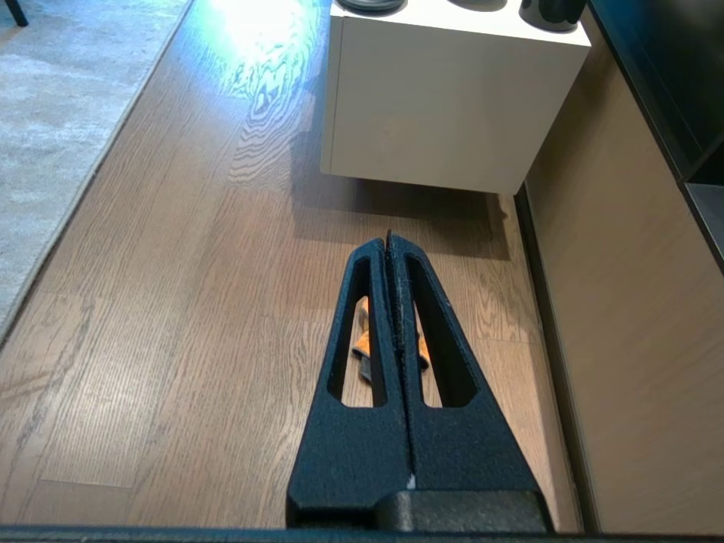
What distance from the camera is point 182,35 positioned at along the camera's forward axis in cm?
132.7

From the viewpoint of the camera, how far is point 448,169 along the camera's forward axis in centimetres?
88.6

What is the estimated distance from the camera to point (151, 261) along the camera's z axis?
87.1 cm

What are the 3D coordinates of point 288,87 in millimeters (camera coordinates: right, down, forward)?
(-192, -474, 1235)

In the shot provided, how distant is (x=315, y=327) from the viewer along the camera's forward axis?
0.830 metres

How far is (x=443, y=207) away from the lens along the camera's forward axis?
1050 mm

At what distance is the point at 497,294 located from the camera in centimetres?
92.5

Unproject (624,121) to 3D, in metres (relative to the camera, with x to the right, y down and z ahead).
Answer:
(0.375, -0.215, 0.698)

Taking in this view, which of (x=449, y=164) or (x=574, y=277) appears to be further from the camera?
(x=449, y=164)

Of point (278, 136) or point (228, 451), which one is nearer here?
point (228, 451)

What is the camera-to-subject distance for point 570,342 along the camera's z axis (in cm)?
78.4

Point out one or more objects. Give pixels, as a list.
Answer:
- cloth (361, 342)

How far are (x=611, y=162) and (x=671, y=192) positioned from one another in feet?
0.492

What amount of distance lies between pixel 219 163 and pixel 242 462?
0.640m

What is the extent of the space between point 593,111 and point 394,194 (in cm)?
41.9

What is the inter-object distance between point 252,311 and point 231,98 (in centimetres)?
62.3

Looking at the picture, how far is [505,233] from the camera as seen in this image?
3.377 feet
